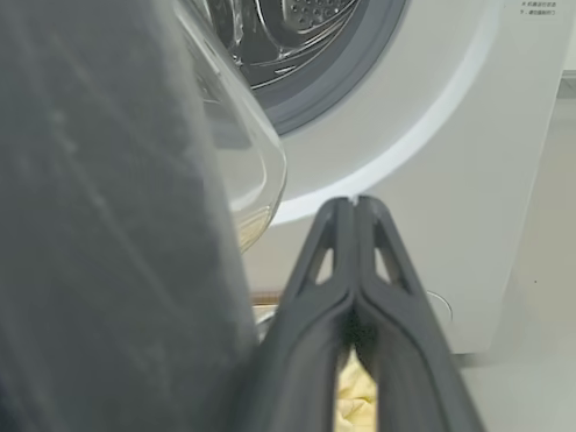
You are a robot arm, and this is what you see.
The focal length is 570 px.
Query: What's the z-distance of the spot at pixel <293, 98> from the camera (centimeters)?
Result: It's roughly 45 cm from the lens.
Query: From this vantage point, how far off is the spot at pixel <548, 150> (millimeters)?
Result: I'd say 1006 mm.
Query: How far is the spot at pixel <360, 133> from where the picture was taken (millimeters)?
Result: About 473 mm.
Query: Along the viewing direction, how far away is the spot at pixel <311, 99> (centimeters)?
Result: 45 cm.
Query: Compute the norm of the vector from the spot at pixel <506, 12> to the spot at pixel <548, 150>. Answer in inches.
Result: 27 in or so.
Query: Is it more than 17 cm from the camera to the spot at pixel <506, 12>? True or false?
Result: True.
